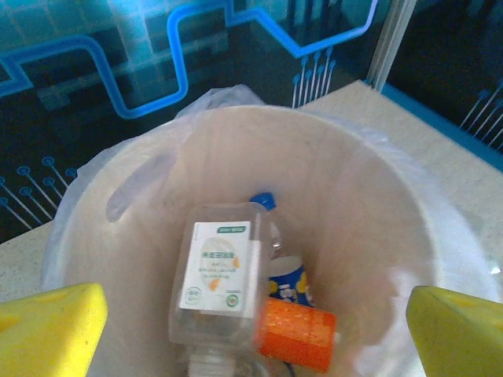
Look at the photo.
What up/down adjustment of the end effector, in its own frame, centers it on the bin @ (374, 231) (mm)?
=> 89 down
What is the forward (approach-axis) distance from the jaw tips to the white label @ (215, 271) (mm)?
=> 156
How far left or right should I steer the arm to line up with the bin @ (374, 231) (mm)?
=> 108 to the right
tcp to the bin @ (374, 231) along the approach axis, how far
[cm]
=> 16.5
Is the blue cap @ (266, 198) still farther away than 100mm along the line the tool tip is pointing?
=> Yes.
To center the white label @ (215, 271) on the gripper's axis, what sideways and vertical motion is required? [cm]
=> 3.8 to the left; 13.1 down
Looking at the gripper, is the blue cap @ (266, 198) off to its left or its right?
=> right
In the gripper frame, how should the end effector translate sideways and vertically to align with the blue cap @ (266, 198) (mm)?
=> 12 to the right; 107 down
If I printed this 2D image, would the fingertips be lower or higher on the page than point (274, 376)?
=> Higher.
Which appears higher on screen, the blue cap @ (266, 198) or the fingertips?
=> The blue cap @ (266, 198).
